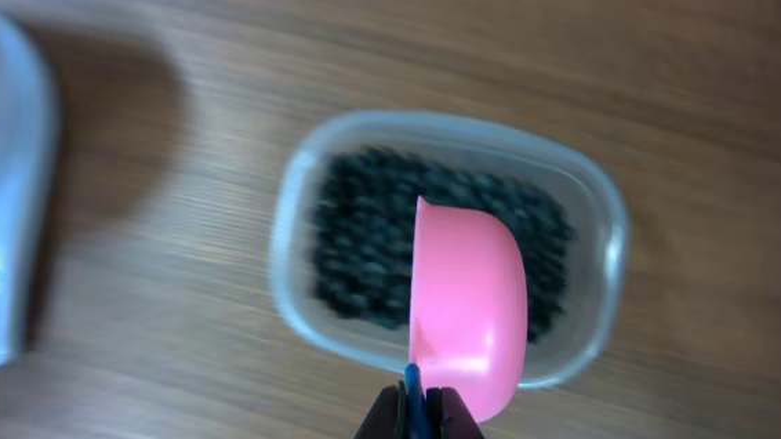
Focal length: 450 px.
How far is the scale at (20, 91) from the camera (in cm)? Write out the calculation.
Actual size ≈ 19.8 cm
Opposite edges: (21, 31), (21, 349)
Apparent size = 349 − 31 = 318 px
Distance = focal length × actual size / apparent size = 450 × 19.8 / 318 = 28.0 cm
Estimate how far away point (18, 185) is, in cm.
26.3
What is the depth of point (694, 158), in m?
0.28
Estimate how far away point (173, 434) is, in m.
0.28
